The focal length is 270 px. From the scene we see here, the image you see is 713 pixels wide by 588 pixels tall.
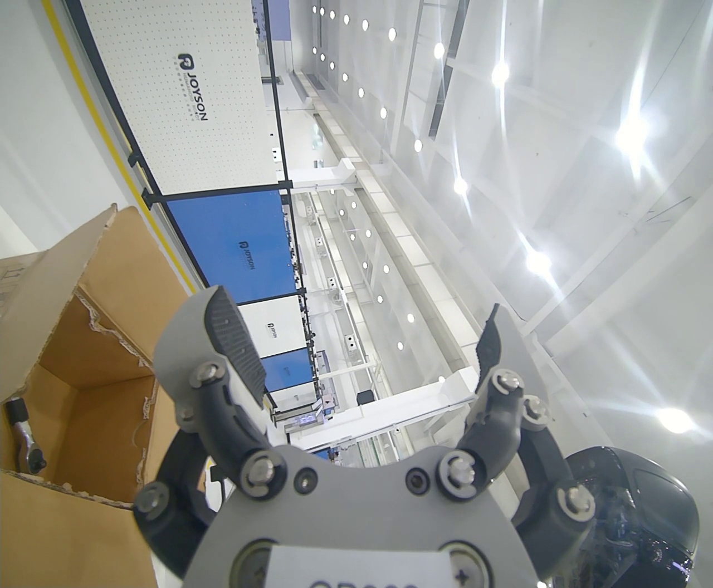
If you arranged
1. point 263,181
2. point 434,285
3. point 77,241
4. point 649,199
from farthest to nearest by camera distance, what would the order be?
point 434,285
point 649,199
point 263,181
point 77,241

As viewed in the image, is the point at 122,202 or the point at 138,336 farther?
the point at 122,202

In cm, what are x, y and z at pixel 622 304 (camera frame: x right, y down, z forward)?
(383.7, 16.0, 374.9)

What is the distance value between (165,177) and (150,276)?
7.194ft

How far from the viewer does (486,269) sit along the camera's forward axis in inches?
244.73

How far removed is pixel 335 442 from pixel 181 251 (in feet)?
18.900

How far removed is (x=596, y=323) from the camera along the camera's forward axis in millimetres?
4184

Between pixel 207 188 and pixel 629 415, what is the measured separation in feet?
20.983

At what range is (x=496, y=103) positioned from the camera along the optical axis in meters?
4.796

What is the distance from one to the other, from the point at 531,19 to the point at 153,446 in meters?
6.288

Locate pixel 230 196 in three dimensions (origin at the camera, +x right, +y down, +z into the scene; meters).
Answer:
(-1.164, -0.849, 2.271)

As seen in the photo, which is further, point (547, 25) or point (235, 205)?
point (547, 25)

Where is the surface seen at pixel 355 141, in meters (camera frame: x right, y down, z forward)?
(-0.324, -5.363, 9.227)

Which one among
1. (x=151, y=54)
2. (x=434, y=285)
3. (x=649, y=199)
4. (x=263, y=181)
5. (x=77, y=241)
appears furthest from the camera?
(x=434, y=285)

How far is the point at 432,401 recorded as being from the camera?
257.51 inches

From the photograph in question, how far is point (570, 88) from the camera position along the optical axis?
3566 mm

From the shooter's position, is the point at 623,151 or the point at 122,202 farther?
the point at 623,151

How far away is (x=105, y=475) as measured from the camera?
39.2 cm

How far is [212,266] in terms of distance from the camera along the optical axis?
273.5cm

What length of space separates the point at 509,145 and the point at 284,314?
16.464 ft

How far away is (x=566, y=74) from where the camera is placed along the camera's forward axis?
11.611ft

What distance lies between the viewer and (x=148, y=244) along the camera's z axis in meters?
0.402

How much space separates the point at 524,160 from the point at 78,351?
5972 mm
